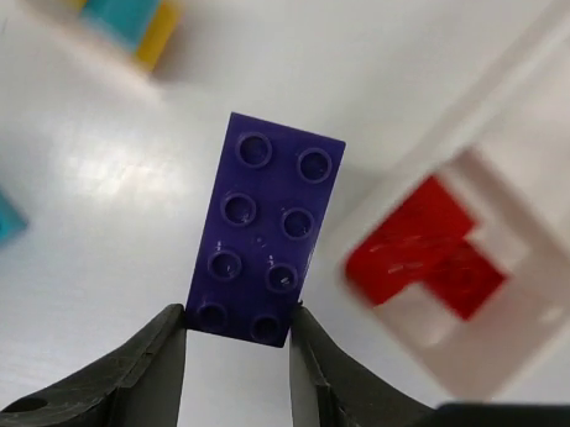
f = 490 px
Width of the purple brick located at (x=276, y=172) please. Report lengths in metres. About 0.029 m.
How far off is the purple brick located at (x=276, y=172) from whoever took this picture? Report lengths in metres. About 0.125 m.
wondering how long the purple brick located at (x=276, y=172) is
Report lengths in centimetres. About 5.9 cm.
